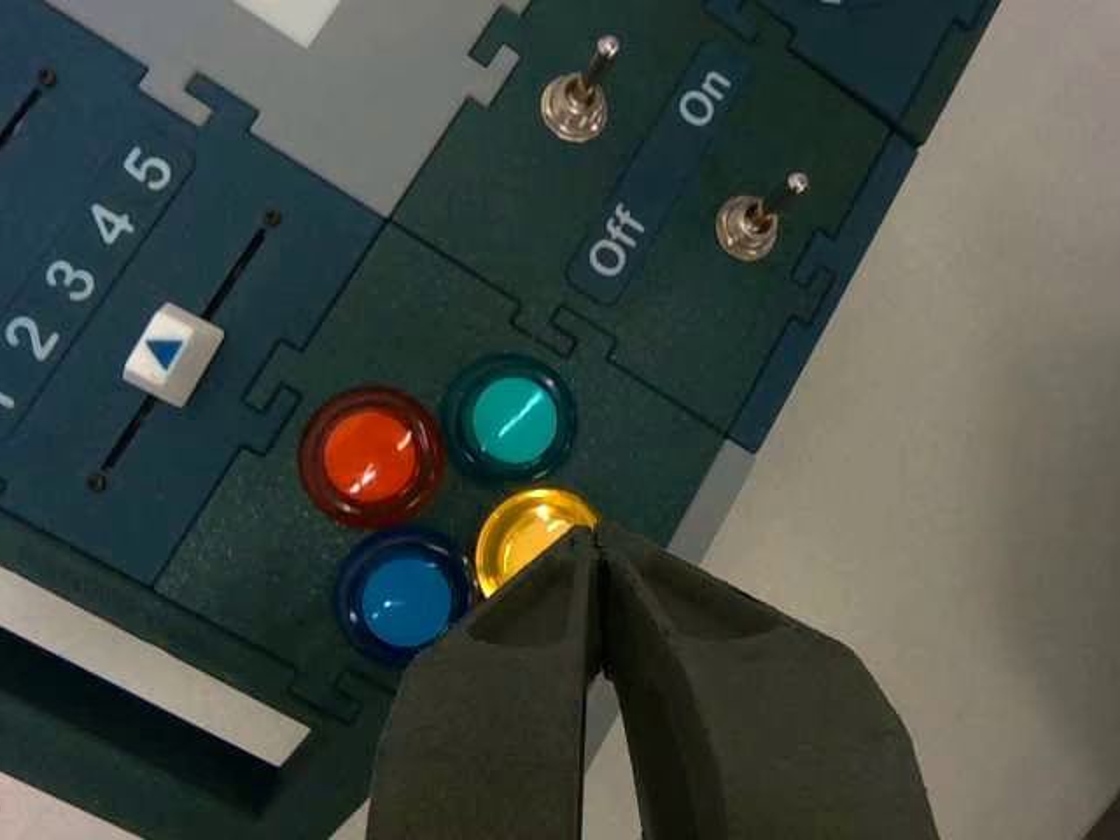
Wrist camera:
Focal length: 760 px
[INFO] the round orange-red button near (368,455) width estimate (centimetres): 3.2
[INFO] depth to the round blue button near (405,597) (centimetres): 16.9
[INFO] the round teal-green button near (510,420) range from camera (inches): 6.9
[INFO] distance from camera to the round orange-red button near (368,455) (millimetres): 169
